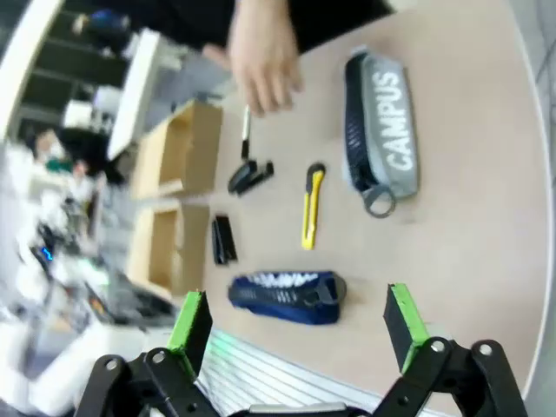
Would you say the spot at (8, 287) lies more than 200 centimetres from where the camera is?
yes
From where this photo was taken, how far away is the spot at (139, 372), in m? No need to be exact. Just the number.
0.09
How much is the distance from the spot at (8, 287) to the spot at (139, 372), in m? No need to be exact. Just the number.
6.32
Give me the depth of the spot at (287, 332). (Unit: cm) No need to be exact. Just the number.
53
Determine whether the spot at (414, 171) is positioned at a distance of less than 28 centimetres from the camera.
no
